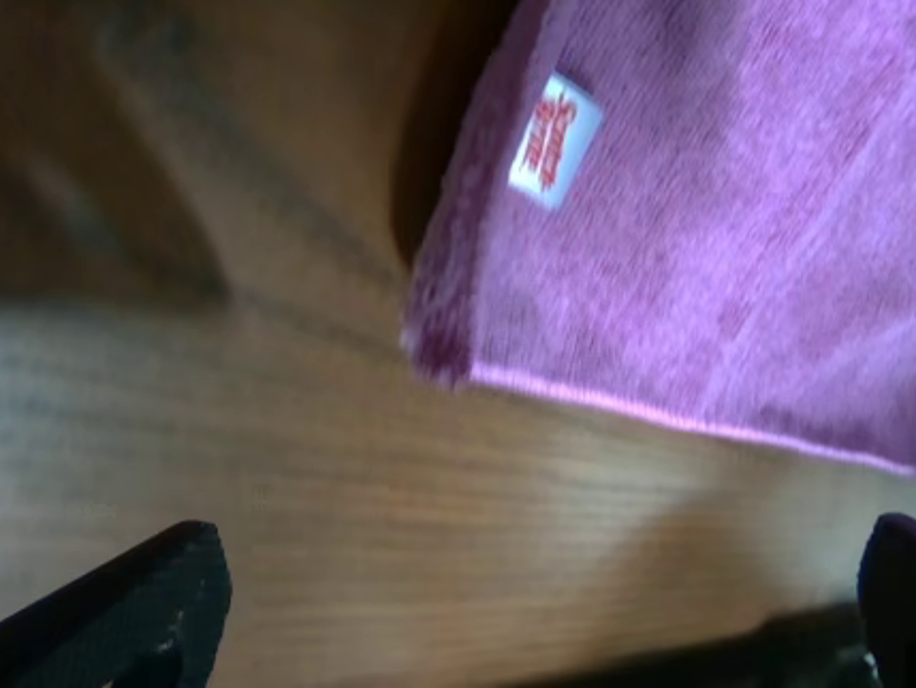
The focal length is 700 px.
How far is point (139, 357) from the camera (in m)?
0.115
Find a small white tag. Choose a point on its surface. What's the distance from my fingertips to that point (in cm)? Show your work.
Where the fingertips would meet: at (524, 550), depth ≈ 9.5 cm
Small white tag: at (564, 120), depth ≈ 12.9 cm
Ahead = object depth - fingertip depth = 12.9 - 9.5 = 3.4 cm
Right of the fingertips ≈ 0.7 cm
Down from the fingertips ≈ -6.8 cm
Straight-line distance = √(ahead² + right² + down²) = √(3.4² + 0.7² + (-6.8)²) = 7.6 cm
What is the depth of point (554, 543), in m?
0.218
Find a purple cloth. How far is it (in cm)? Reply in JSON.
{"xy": [878, 86], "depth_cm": 18.9}
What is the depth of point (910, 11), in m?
0.180
